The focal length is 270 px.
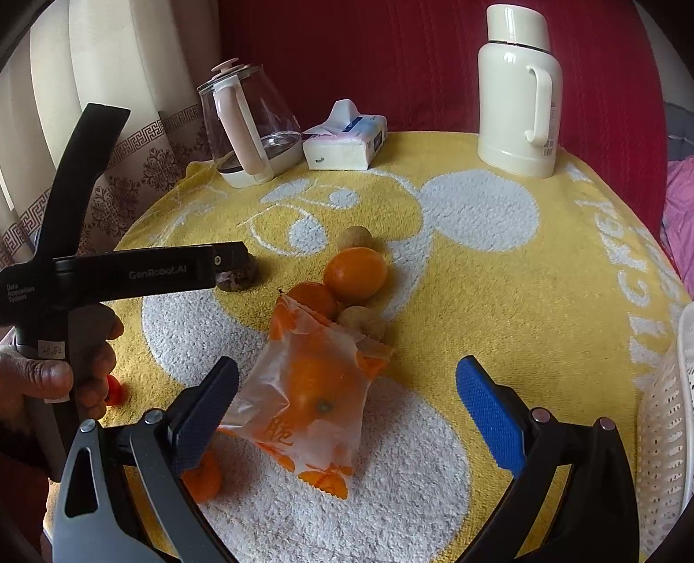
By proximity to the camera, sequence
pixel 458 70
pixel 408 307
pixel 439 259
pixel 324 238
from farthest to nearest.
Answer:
pixel 458 70
pixel 324 238
pixel 439 259
pixel 408 307

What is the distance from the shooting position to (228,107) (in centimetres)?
24.8

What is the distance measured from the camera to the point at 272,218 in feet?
0.935

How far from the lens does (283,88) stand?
0.761m

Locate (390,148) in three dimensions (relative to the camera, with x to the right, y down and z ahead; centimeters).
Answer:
(6.8, -20.9, 38.4)

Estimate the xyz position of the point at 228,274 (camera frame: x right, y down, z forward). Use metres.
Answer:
(-0.098, -0.006, 0.210)

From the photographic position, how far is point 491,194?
0.254 meters

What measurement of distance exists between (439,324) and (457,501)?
0.361 ft

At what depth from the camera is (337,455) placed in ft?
0.353

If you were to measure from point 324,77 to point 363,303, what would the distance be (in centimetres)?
86.3

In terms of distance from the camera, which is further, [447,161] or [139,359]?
[447,161]

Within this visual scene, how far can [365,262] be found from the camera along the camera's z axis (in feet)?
0.575

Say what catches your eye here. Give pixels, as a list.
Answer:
- white perforated basket [669, 426]
- clear plastic wrapper [315, 384]

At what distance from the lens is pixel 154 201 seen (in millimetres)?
616

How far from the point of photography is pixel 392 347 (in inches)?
6.40

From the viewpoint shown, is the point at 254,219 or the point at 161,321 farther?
the point at 254,219

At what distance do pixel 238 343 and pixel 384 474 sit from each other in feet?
0.439

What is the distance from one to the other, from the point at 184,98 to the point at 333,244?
82.5 cm
